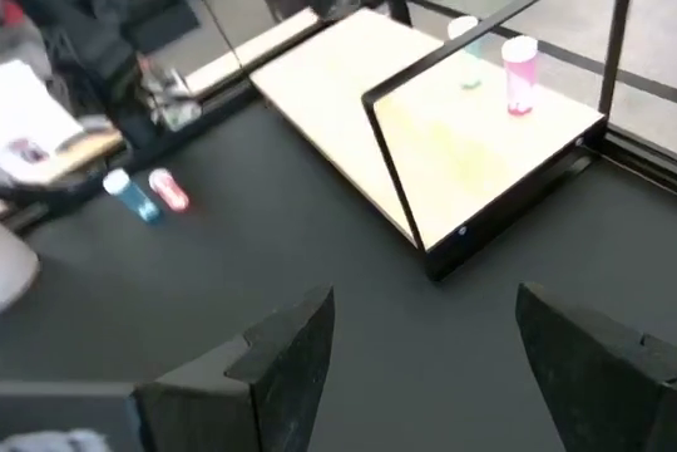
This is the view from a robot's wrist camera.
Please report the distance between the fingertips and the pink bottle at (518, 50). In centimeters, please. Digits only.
29.0
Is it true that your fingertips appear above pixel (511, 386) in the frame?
yes
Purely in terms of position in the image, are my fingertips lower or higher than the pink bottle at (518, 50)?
lower
